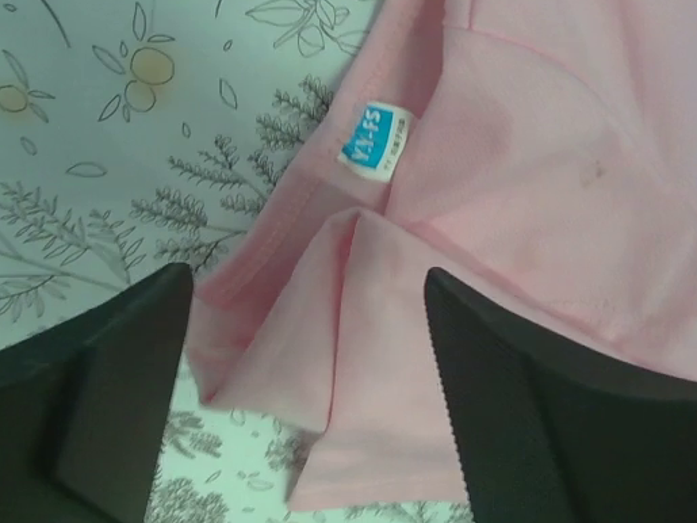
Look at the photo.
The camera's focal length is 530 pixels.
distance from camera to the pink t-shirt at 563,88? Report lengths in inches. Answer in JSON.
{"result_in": 7.2}
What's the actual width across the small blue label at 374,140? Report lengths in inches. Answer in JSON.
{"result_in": 0.7}
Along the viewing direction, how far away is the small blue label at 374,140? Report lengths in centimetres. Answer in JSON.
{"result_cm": 17.6}
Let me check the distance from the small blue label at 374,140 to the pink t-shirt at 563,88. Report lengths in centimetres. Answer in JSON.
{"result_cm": 6.9}
